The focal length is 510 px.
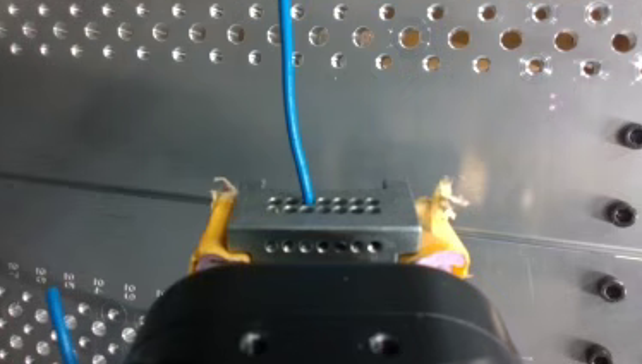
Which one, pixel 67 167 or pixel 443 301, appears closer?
pixel 443 301

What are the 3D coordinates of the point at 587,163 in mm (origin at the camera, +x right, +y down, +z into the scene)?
(106, -7, 205)

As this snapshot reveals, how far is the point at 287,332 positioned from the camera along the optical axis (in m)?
0.075

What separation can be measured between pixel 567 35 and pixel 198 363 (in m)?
0.192

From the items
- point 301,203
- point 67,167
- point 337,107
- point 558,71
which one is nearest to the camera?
point 301,203

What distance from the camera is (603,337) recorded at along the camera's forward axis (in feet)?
0.695

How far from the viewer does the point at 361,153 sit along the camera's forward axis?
0.765 feet

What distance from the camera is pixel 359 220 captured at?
113 millimetres

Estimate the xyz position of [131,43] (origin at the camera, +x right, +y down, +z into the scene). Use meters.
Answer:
(-0.096, -0.070, 0.261)

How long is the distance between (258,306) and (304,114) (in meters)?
0.167

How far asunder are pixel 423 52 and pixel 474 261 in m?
0.093

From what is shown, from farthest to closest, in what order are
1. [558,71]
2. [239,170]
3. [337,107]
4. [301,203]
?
[239,170] → [337,107] → [558,71] → [301,203]

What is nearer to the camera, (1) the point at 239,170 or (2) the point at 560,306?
(2) the point at 560,306

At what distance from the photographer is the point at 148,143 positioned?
26.8 centimetres

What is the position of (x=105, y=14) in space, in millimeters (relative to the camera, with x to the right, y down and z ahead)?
(-110, -86, 264)

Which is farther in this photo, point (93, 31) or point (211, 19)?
point (93, 31)

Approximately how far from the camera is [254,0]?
239mm

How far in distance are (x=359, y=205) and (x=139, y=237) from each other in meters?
0.191

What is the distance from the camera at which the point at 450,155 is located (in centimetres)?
22.1

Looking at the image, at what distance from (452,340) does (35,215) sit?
0.947 ft

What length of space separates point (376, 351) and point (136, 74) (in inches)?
9.04

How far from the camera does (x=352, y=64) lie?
22.9cm

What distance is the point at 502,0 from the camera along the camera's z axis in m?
0.207
